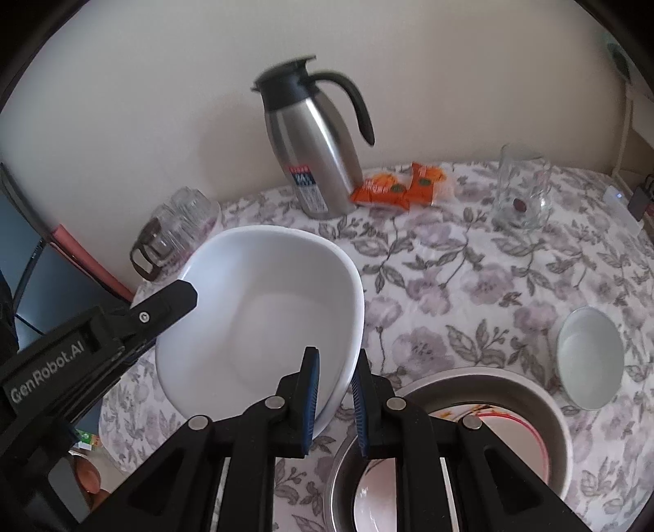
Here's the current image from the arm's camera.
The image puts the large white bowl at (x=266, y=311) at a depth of 17.0 cm.
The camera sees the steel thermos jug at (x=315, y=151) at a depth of 33.3 cm.
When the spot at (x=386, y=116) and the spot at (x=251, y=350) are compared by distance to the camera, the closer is the spot at (x=251, y=350).
